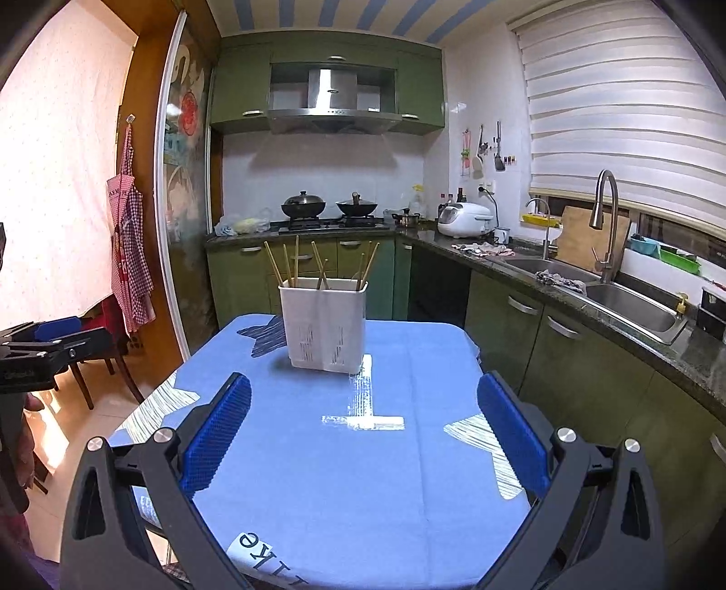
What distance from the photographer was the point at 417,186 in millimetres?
2243

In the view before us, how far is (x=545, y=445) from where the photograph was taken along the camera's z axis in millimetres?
60

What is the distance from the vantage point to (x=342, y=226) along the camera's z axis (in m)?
1.910

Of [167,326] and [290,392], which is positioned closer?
[290,392]

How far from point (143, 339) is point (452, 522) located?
1631mm

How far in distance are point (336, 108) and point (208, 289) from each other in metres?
1.586

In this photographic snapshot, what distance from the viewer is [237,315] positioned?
71.87 inches

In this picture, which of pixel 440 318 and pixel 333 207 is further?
pixel 333 207

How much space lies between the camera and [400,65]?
1572 mm

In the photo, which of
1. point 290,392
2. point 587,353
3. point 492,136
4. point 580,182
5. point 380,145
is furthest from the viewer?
point 380,145

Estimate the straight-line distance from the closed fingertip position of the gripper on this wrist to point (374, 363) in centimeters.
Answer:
40.5

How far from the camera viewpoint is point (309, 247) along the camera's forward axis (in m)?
1.771

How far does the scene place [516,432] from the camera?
2.93 inches

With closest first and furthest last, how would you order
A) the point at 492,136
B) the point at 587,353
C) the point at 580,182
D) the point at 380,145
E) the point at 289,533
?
the point at 289,533 < the point at 587,353 < the point at 580,182 < the point at 492,136 < the point at 380,145

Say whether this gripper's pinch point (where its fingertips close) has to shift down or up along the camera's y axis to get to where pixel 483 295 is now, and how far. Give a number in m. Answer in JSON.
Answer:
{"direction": "up", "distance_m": 0.052}

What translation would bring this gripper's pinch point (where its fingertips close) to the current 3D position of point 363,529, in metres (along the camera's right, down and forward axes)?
(0.001, 0.202, 0.087)

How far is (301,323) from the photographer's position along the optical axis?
46.8 cm

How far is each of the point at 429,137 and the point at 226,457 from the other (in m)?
2.529

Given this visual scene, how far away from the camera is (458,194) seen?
1781 mm

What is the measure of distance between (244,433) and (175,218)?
132.4 centimetres

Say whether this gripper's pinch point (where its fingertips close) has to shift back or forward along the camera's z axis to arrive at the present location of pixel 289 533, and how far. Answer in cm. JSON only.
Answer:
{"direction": "forward", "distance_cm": 7.7}

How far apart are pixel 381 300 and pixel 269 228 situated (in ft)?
3.263

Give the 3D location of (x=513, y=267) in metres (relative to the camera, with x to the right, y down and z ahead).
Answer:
(0.563, -0.118, 0.920)

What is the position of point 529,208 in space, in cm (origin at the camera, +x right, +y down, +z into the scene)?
(100.6, -54.1, 138.4)

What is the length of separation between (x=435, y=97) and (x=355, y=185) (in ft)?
3.356

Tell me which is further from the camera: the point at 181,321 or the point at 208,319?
the point at 208,319

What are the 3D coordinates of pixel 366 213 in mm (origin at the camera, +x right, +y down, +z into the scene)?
(40, -640, 2011)
